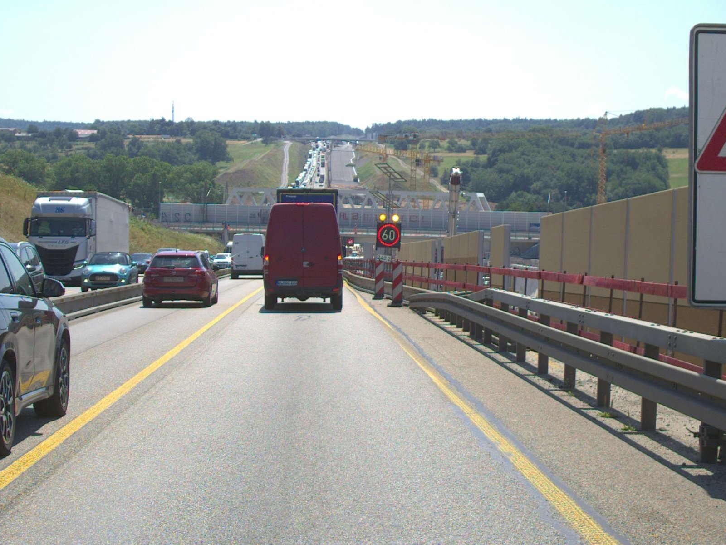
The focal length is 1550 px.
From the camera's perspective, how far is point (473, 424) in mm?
13676

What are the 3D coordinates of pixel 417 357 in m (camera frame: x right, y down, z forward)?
(0.76, 1.17, 21.68)

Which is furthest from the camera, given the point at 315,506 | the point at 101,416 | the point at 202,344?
the point at 202,344

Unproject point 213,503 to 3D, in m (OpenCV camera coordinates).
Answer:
(-0.88, 1.35, 9.16)

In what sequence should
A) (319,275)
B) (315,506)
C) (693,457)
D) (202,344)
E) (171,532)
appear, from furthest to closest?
(319,275), (202,344), (693,457), (315,506), (171,532)

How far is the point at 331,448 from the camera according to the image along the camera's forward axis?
11.9 meters

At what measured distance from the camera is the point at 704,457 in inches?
461

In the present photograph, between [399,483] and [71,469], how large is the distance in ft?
7.41

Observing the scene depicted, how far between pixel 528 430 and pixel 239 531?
5.31 meters

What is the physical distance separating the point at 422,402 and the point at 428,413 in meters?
1.02

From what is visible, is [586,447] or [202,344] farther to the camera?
[202,344]

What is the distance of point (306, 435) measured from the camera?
1254cm

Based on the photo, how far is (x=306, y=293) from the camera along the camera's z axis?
3734 centimetres

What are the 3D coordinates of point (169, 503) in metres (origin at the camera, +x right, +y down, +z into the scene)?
(-1.15, 1.37, 9.24)

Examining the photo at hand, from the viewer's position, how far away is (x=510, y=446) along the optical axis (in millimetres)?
12208

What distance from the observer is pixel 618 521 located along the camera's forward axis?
886cm

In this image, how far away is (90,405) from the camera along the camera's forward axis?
586 inches

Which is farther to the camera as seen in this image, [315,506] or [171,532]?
[315,506]

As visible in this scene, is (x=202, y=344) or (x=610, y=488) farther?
(x=202, y=344)

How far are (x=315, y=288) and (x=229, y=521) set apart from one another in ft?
94.2

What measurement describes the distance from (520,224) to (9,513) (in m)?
55.7

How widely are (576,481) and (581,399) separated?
18.7 ft

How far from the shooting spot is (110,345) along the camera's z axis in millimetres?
23897
